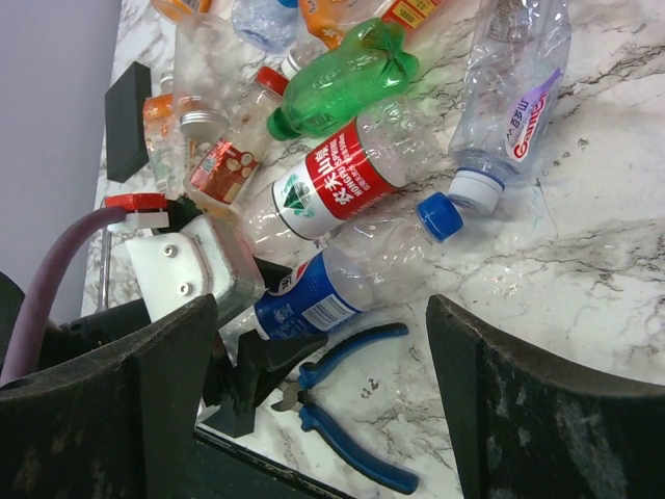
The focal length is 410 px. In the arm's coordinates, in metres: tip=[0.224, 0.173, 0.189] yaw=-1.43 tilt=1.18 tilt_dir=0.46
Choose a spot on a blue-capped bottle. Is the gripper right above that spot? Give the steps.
Blue-capped bottle: at (372, 265)
Where the gripper would land: (482, 319)
Error right in the image ≈ -0.087 m
Error up in the image ≈ 0.048 m
Image right, in the arm's axes = (cos(yaw), sin(yaw)) = (cos(-1.43), sin(-1.43)) = (0.140, -0.990)
Image up, in the arm's axes = (-sin(yaw), cos(yaw)) = (0.990, 0.140)
Move = error right · image right + error up · image up = -0.087 · (0.140, -0.990) + 0.048 · (0.990, 0.140) = (0.035, 0.093) m
Target = tip + move = (0.224, 0.173) + (0.035, 0.093) = (0.259, 0.266) m
Length of the move = √(0.035² + 0.093²) = 0.099 m
Lined up (within 0.02 m)? 0.099 ≥ 0.02, so no
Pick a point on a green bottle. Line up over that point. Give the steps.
Green bottle: at (368, 70)
Where the gripper would land: (482, 319)
Error right in the image ≈ -0.044 m
Error up in the image ≈ 0.179 m
Image right, in the arm's axes = (cos(yaw), sin(yaw)) = (cos(-1.43), sin(-1.43)) = (0.140, -0.990)
Image up, in the arm's axes = (-sin(yaw), cos(yaw)) = (0.990, 0.140)
Move = error right · image right + error up · image up = -0.044 · (0.140, -0.990) + 0.179 · (0.990, 0.140) = (0.171, 0.069) m
Target = tip + move = (0.224, 0.173) + (0.171, 0.069) = (0.395, 0.242) m
Length of the move = √(0.171² + 0.069²) = 0.184 m
Lined up before moving (within 0.02 m)? 0.184 ≥ 0.02, so no
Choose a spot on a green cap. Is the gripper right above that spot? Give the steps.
Green cap: at (277, 125)
Where the gripper would land: (482, 319)
Error right in the image ≈ -0.168 m
Error up in the image ≈ 0.191 m
Image right, in the arm's axes = (cos(yaw), sin(yaw)) = (cos(-1.43), sin(-1.43)) = (0.140, -0.990)
Image up, in the arm's axes = (-sin(yaw), cos(yaw)) = (0.990, 0.140)
Move = error right · image right + error up · image up = -0.168 · (0.140, -0.990) + 0.191 · (0.990, 0.140) = (0.166, 0.193) m
Target = tip + move = (0.224, 0.173) + (0.166, 0.193) = (0.390, 0.366) m
Length of the move = √(0.166² + 0.193²) = 0.255 m
Lined up (within 0.02 m)? 0.255 ≥ 0.02, so no
